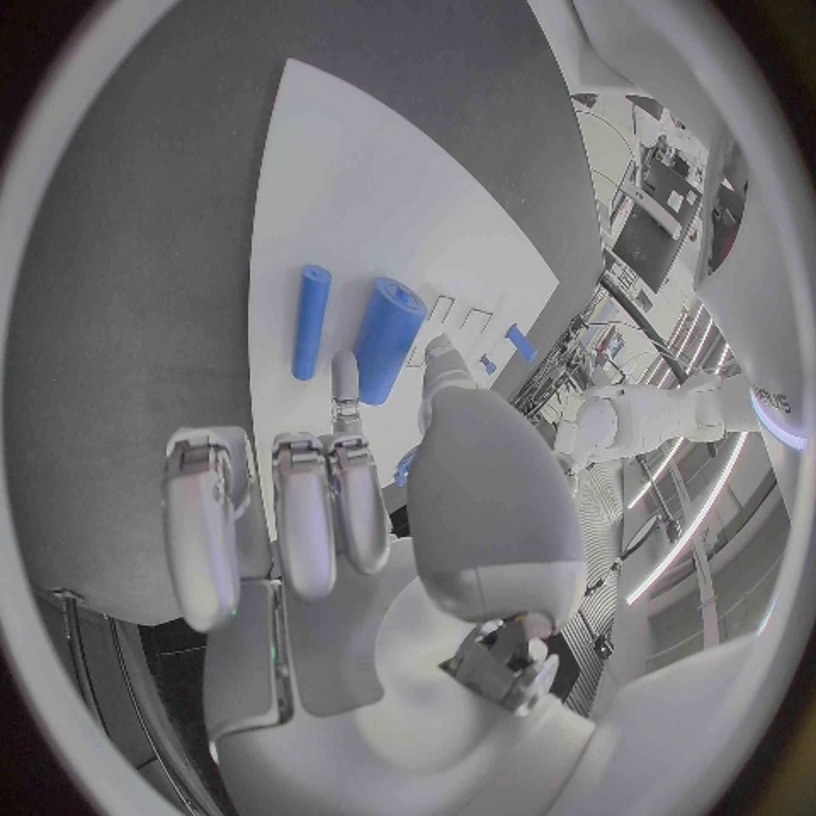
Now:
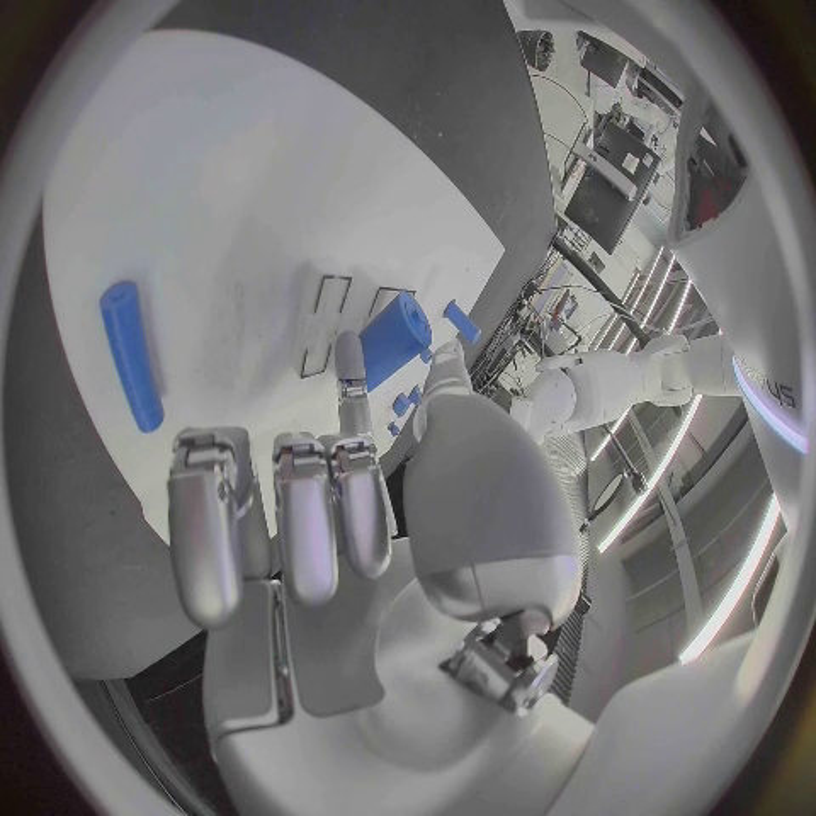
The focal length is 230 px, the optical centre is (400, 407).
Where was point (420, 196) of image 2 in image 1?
[502, 239]
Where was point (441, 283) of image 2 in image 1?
[507, 308]
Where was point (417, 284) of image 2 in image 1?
[492, 308]
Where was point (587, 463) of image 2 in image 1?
[623, 510]
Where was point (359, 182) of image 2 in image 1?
[468, 227]
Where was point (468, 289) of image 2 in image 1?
[526, 315]
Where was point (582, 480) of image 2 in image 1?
[617, 526]
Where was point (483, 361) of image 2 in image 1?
[530, 388]
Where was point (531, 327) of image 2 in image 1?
[576, 361]
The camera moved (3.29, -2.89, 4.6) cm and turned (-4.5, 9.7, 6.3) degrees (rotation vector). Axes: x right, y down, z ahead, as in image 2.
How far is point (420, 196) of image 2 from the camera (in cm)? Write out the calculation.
Same point in image 1: (502, 239)
Lens distortion: too large to triangulate
Depth by eye ≈ 12.2 cm
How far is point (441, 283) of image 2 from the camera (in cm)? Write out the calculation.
Same point in image 1: (507, 308)
Lens distortion: too large to triangulate
Depth by eye ≈ 20.6 cm
